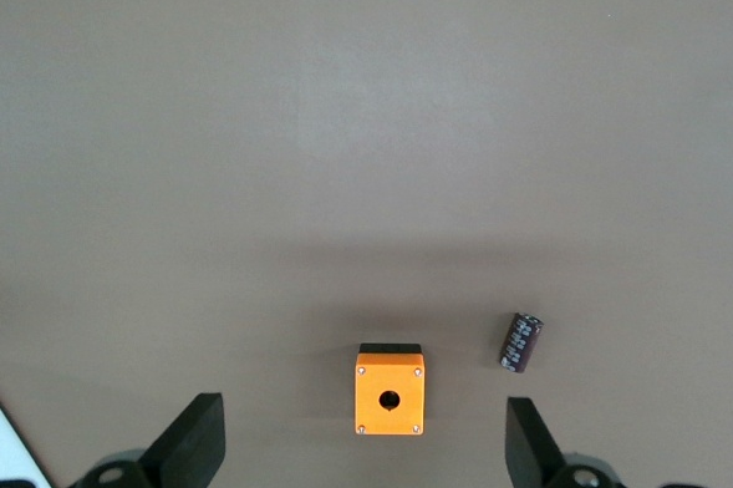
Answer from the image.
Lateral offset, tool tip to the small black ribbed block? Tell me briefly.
Something like 5.8 inches right.
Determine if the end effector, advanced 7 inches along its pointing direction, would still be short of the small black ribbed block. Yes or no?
Yes.
